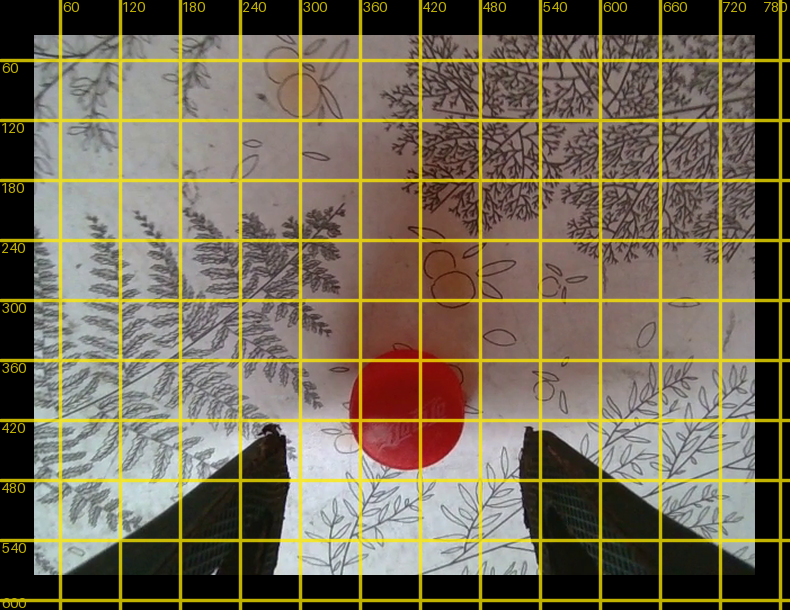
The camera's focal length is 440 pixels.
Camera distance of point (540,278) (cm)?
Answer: That's 11.2 cm.
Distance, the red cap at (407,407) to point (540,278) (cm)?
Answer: Somewhere around 4.7 cm.
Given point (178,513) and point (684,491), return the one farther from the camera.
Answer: Point (684,491) is further away.
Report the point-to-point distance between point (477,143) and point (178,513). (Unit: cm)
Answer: ~9.6 cm
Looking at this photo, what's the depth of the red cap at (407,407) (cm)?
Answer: Around 11.0 cm.
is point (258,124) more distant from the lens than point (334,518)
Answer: no
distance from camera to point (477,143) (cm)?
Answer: It's about 10.5 cm away.
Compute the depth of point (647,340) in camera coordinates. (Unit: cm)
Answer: Close to 11.5 cm.
